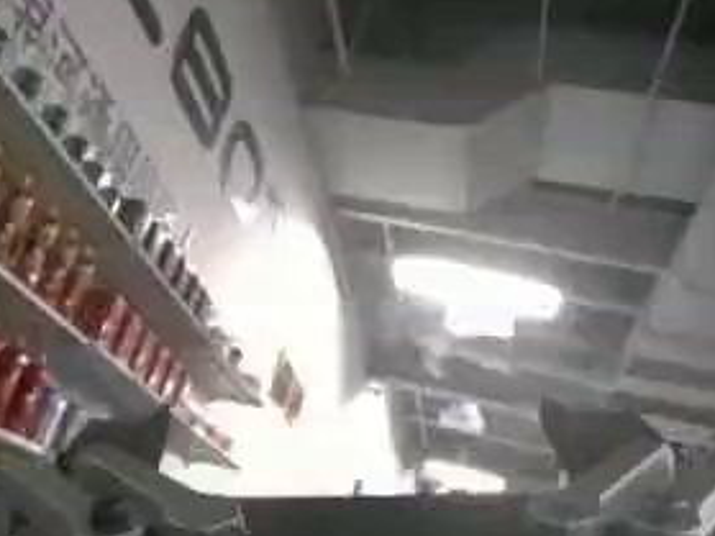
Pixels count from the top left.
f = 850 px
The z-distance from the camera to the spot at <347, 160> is 5.45 metres.
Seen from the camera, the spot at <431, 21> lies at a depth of 5.05 metres.
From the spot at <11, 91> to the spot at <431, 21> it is 3.70 metres.
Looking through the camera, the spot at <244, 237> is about 4.62 metres away.
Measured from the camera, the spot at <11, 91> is 1.73 metres away.
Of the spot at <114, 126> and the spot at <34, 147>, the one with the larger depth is the spot at <114, 126>.
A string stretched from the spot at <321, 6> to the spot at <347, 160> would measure 1.00 metres.
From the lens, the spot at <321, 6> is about 4.97 metres away.
